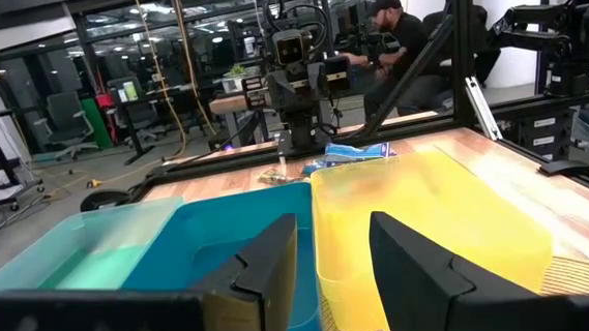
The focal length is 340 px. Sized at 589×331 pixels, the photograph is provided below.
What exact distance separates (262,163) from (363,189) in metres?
0.299

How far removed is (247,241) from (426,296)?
0.423 m

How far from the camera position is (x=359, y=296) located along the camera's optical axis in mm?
261

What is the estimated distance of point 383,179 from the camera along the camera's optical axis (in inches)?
20.90

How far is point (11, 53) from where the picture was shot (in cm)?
422.8

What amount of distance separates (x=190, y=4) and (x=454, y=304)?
4419 mm

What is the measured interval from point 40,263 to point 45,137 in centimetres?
519.0

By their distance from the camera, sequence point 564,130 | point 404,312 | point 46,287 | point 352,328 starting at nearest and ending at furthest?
point 404,312 → point 352,328 → point 46,287 → point 564,130

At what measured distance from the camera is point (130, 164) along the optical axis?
12.853 feet

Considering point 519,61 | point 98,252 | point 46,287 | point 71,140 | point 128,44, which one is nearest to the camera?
point 46,287

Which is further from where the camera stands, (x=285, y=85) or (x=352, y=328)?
(x=285, y=85)

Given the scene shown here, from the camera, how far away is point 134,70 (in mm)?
4159

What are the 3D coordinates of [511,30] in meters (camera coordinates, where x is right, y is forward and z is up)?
(0.577, 0.868, 0.358)

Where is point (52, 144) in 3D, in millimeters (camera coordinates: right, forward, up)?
(-3361, 4726, 293)

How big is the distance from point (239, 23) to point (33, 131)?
3.260 m

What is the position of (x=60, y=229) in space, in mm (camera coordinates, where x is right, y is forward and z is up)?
(-340, 492, -93)

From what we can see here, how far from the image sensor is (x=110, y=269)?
0.472 meters

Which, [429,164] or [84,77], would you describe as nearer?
[429,164]

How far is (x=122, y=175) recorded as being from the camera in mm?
3588

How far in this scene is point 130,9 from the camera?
4008 mm

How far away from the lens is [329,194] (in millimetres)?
543

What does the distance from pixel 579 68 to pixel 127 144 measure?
16.481 ft
